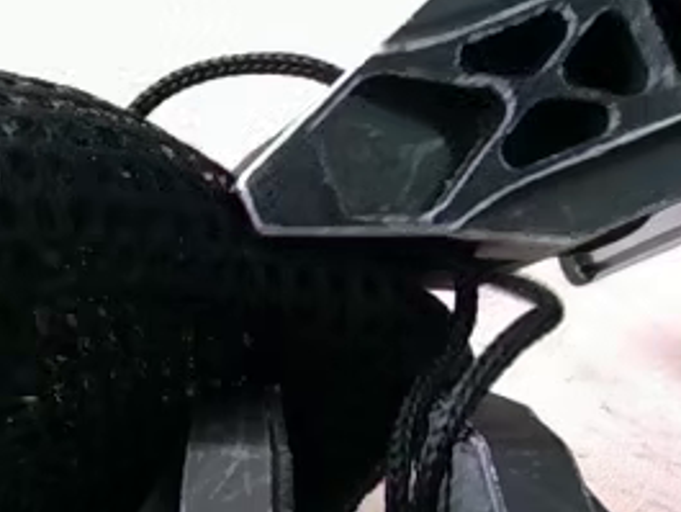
Guess how far point (x=592, y=194) is from the lens. Reply in plain English.
Point (x=592, y=194) lies at roughly 93 millimetres from the camera.

Camera-to-point (x=263, y=207) range? Reply in plain English.
Seen from the camera, point (x=263, y=207) lies at a depth of 88 millimetres.

Point (x=435, y=441) — depth? Reply in plain English.
Point (x=435, y=441) sits 81 millimetres from the camera.

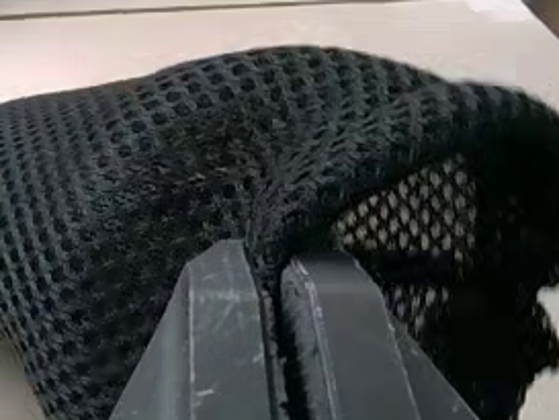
Guess how far point (x=33, y=257) is from the lens. Reply in plain English.
Point (x=33, y=257) lies at roughly 127 millimetres from the camera.

Camera-to-point (x=547, y=228) range? Reply in plain English.
Seen from the camera, point (x=547, y=228) lies at a depth of 121 millimetres.

Point (x=291, y=191) — depth? Reply in plain English.
Point (x=291, y=191) sits 98 millimetres from the camera.

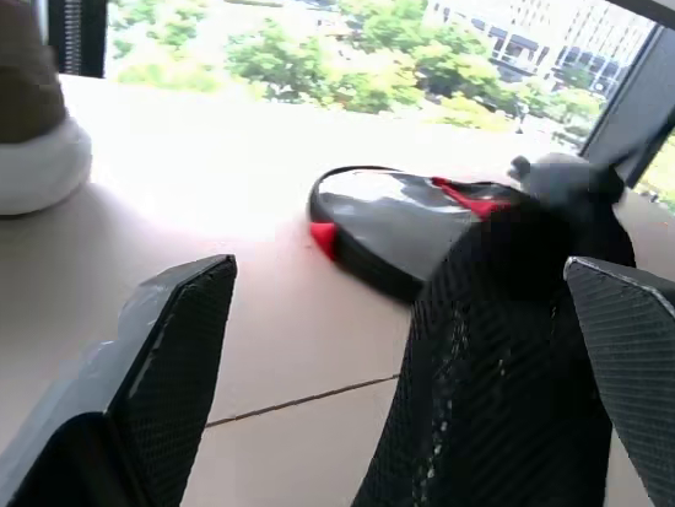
Guess how far point (x=167, y=483) is from the lens. Reply in plain English.
Point (x=167, y=483) lies at roughly 71 millimetres from the camera.

Camera-to-point (x=657, y=292) range? Reply in plain English.
Seen from the camera, point (x=657, y=292) lies at a depth of 74 millimetres.

Point (x=674, y=354) — depth? Reply in plain English.
Point (x=674, y=354) sits 67 millimetres from the camera.

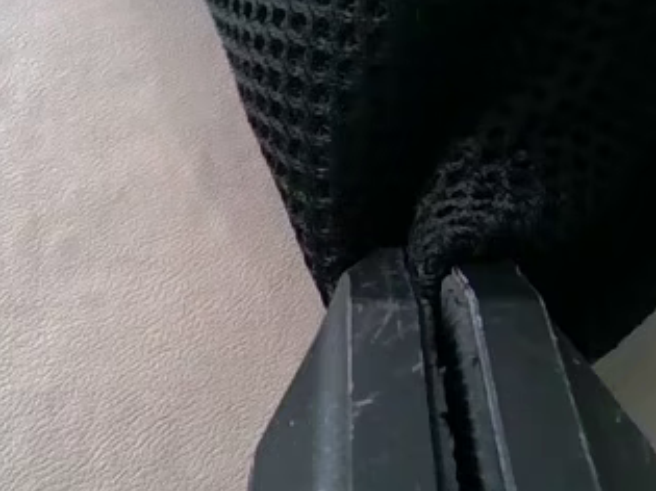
Guess how far point (x=142, y=67) is from the lens. Reply in plain English.
Point (x=142, y=67) lies at roughly 148 millimetres from the camera.

Camera-to-point (x=9, y=481) range? Reply in plain English.
Seen from the camera, point (x=9, y=481) lies at a depth of 110 millimetres.

Point (x=23, y=356) — depth? Reply in plain English.
Point (x=23, y=356) sits 119 millimetres from the camera.

